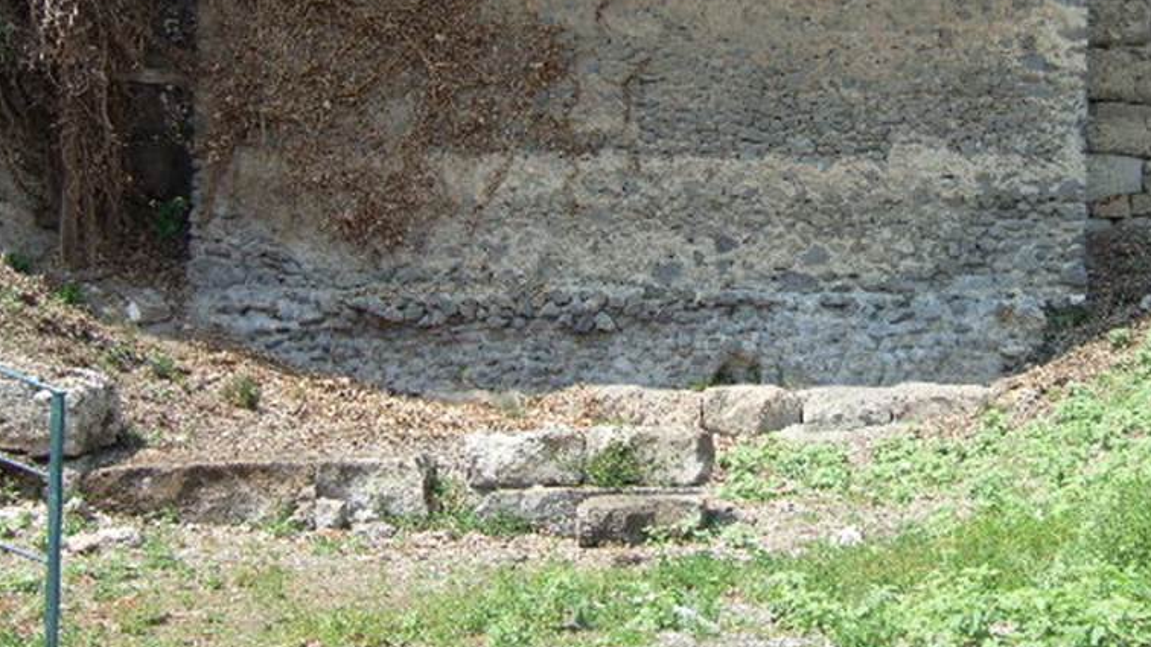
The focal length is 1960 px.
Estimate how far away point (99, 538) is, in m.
8.227
